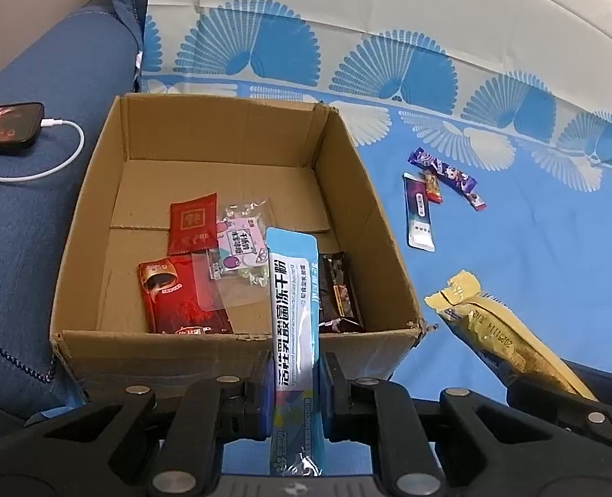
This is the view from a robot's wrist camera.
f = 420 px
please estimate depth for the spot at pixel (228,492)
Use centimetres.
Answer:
5.6 centimetres.
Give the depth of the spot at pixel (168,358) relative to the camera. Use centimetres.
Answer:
27.1 centimetres.
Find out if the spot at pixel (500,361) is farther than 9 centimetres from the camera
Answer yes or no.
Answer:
Yes.
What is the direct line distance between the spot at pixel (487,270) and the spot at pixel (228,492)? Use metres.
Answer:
0.566 metres.
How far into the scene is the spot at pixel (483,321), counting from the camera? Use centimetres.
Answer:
17.3 centimetres.
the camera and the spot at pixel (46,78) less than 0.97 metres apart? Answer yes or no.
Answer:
Yes.
